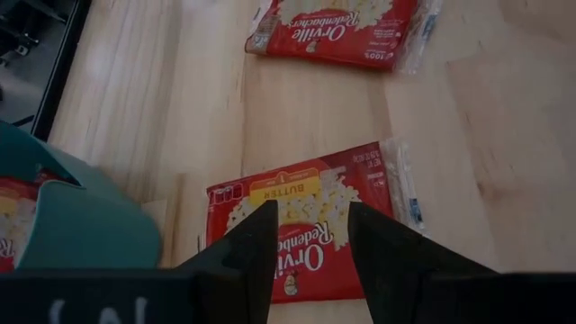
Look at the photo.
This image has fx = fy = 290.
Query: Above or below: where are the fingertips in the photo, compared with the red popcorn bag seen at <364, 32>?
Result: below
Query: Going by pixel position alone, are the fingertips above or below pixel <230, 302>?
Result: above
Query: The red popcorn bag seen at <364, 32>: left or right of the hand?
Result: right
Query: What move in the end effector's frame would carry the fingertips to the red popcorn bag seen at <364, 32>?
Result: 5.2 centimeters to the right; 7.7 centimeters up; 17.2 centimeters forward
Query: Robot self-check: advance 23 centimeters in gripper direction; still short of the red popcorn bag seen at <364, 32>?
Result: no
